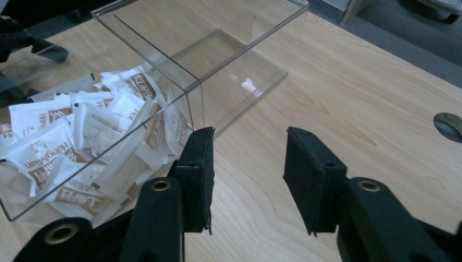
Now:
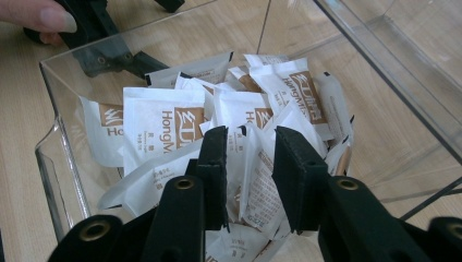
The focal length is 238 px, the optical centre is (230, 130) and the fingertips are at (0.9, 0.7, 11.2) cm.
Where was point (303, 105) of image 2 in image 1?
[137, 91]
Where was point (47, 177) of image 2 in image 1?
out of view
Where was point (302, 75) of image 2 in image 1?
[138, 75]
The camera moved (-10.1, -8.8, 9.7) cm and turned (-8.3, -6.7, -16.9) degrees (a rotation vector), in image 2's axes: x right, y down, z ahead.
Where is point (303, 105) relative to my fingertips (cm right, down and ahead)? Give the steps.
Match in image 1: (137, 91)
Lens distortion: small
Without the rotation = (137, 91) rotated by (8.3, 6.7, 16.9) degrees = (185, 35)
Disparity in x = 185 − 303 = -118 px
Pixels from centre = 185 − 230 = -45 px
Depth = (focal length × move right − pixels from centre × move ahead) ÷ disparity = (238 × (-10.1) − (-45) × 9.7) ÷ (-118) = (-2403.8 − (-436.5)) ÷ (-118) = -1967.3 ÷ (-118) = 16.7 cm
Right of the camera = (x − centre x) × depth ÷ focal length = (303 − 230) × 16.7 ÷ 238 = 5.1 cm
Down from the camera = (y − centre y) × depth ÷ focal length = (105 − 130) × 16.7 ÷ 238 = -1.8 cm
From the fingertips = (right, down, depth) − fingertips = (5.1, -1.8, 16.7) − (0.9, 0.7, 11.2) = (4.2, -2.5, 5.5) cm
Between the fingers? no
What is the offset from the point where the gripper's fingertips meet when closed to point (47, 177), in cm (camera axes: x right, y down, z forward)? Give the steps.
Match in image 1: out of view, so can't triangulate
Depth ≈ 10.1 cm
Right of the camera = (x − centre x) × depth ÷ focal length = (47 − 230) × 10.1 ÷ 238 = -7.8 cm
Down from the camera = (y − centre y) × depth ÷ focal length = (177 − 130) × 10.1 ÷ 238 = 2.0 cm
From the fingertips = (right, down, depth) − fingertips = (-7.8, 2.0, 10.1) − (0.9, 0.7, 11.2) = (-8.7, 1.3, -1.1) cm
Between the fingers? no
